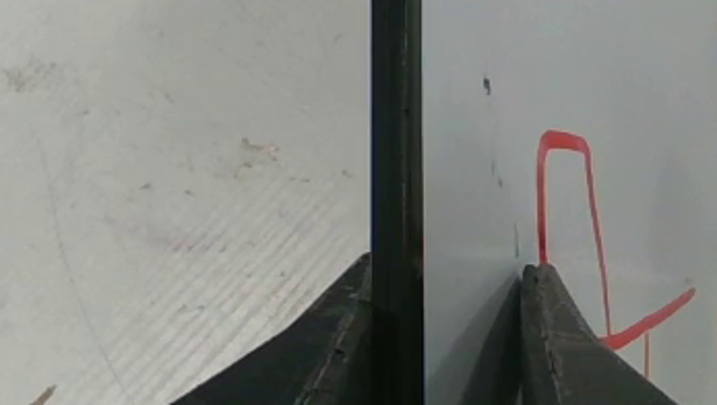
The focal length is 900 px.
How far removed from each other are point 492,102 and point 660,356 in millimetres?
98

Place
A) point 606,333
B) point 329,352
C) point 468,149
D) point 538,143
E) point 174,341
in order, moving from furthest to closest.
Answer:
point 174,341 > point 606,333 > point 538,143 > point 468,149 > point 329,352

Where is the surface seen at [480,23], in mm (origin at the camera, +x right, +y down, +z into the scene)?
(20, -29, 141)

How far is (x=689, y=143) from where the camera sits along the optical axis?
24.9 cm

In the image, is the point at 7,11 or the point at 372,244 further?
the point at 7,11

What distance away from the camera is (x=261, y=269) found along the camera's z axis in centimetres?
37.3

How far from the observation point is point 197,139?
0.381m

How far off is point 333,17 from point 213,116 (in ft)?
0.217

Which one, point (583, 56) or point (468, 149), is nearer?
point (468, 149)

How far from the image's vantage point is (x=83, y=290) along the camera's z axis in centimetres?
37.1

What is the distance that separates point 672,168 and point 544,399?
159 mm

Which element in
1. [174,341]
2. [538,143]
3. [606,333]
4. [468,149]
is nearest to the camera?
[468,149]

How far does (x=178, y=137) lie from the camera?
38.0 cm

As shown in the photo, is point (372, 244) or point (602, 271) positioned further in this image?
point (602, 271)

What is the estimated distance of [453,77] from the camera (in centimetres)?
13.2

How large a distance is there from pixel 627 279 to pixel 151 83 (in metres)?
0.248

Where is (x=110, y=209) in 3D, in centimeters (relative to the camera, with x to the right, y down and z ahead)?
(-9.7, 0.3, 37.6)

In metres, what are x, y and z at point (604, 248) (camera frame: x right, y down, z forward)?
(0.051, 0.010, 0.180)

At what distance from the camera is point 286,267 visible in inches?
14.69

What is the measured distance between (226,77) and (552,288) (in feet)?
0.913

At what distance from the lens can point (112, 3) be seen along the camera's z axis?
0.389 m

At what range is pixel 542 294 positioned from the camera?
0.403 feet

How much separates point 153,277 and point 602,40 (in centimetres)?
23.4
